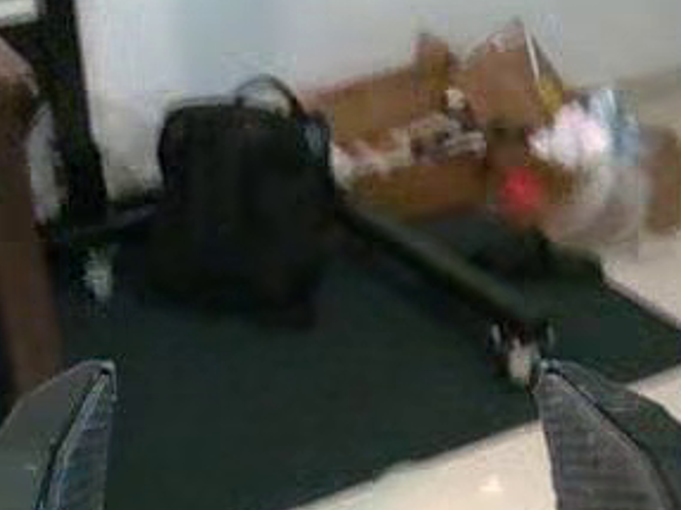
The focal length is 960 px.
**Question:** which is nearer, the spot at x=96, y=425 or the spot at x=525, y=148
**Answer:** the spot at x=96, y=425

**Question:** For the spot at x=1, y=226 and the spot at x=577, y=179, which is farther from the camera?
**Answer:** the spot at x=577, y=179

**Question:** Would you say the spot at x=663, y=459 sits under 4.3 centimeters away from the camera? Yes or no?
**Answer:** no

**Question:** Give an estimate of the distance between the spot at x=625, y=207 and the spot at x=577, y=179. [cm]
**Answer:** approximately 8.4 centimeters

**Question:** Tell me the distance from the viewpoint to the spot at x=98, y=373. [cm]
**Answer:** approximately 10.4 centimeters

